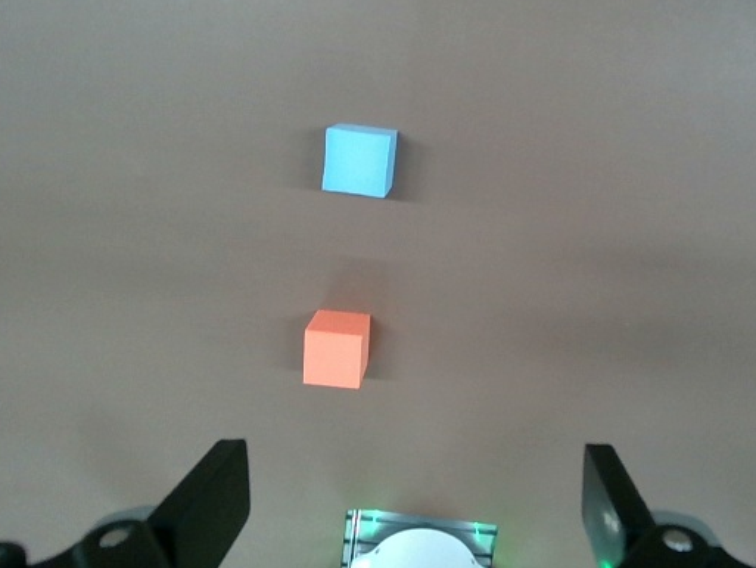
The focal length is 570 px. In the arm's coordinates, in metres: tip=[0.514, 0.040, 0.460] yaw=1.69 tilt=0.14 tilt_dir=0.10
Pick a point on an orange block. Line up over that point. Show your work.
Orange block: pixel (335, 335)
Where the gripper would land: (445, 193)
Offset right in the image ≈ -0.116 m
Offset up in the image ≈ -0.139 m
Image right, in the arm's axes = (cos(yaw), sin(yaw)) = (cos(1.69), sin(1.69)) = (-0.119, 0.993)
Image up, in the arm's axes = (-sin(yaw), cos(yaw)) = (-0.993, -0.119)
Move = offset right × image right + offset up × image up = -0.116 × (-0.119, 0.993) + (-0.139) × (-0.993, -0.119) = (0.152, -0.099) m
New position = tip + move = (0.514, 0.040) + (0.152, -0.099) = (0.666, -0.059) m
Length of the move = √(0.152² + (-0.099)²) = 0.181 m
Lined up before moving (within 0.02 m)? 0.181 ≥ 0.02, so no
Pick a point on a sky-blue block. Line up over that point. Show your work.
Sky-blue block: pixel (358, 151)
Where the gripper would land: (445, 193)
Offset right in the image ≈ -0.081 m
Offset up in the image ≈ 0.051 m
Image right, in the arm's axes = (cos(yaw), sin(yaw)) = (cos(1.69), sin(1.69)) = (-0.119, 0.993)
Image up, in the arm's axes = (-sin(yaw), cos(yaw)) = (-0.993, -0.119)
Move = offset right × image right + offset up × image up = -0.081 × (-0.119, 0.993) + 0.051 × (-0.993, -0.119) = (-0.041, -0.087) m
New position = tip + move = (0.514, 0.040) + (-0.041, -0.087) = (0.473, -0.047) m
Length of the move = √((-0.041)² + (-0.087)²) = 0.096 m
Lined up before moving (within 0.02 m)? 0.096 ≥ 0.02, so no
